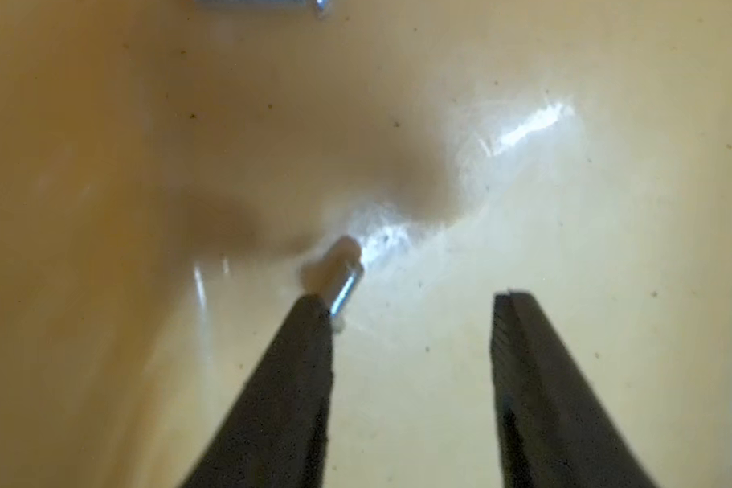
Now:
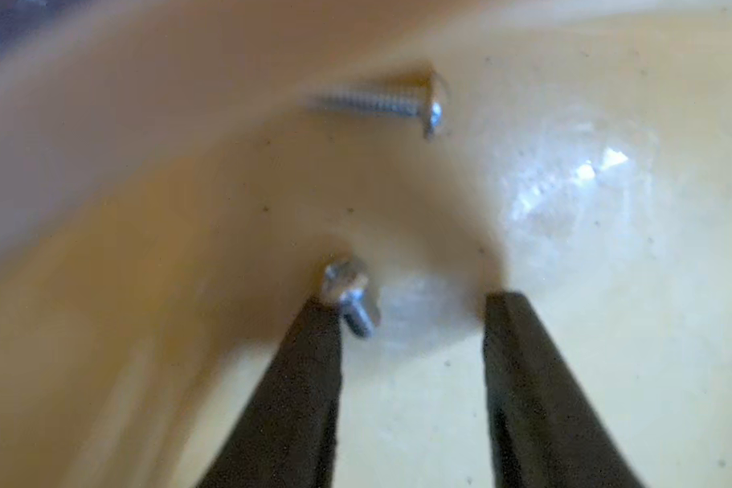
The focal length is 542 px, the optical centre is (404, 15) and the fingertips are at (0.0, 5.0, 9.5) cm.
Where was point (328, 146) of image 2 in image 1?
[239, 48]
